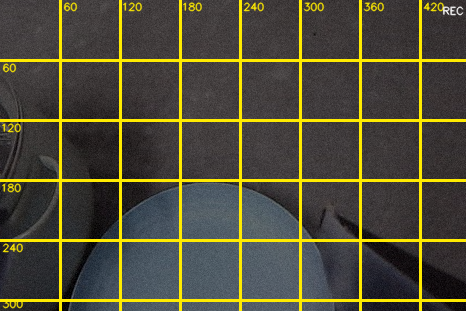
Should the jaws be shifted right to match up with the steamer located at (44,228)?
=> no
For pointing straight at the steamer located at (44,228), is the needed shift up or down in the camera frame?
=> down
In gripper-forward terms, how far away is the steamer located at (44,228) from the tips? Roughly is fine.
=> ~6 in
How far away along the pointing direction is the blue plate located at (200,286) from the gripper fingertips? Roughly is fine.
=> ~8 in
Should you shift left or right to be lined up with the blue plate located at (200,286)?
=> right
